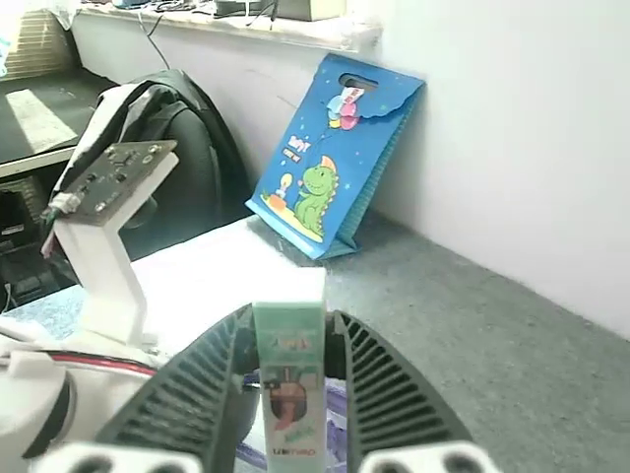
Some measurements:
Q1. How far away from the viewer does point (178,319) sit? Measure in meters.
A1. about 0.525 meters

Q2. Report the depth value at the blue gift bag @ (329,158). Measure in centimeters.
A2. about 60.9 centimeters

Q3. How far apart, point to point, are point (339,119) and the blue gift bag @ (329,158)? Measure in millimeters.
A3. about 55 millimeters

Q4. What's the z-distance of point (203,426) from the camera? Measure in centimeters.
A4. about 8.3 centimeters

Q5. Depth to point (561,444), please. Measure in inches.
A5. about 14.5 inches

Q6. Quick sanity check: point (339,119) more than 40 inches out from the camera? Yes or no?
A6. no

